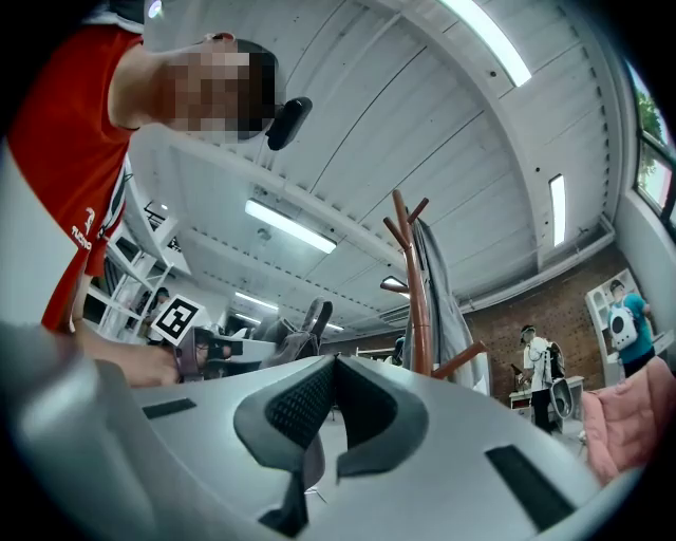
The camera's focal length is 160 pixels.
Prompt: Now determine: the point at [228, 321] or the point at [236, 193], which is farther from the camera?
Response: The point at [228, 321].

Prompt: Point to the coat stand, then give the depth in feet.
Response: [417, 308], 0.9 feet

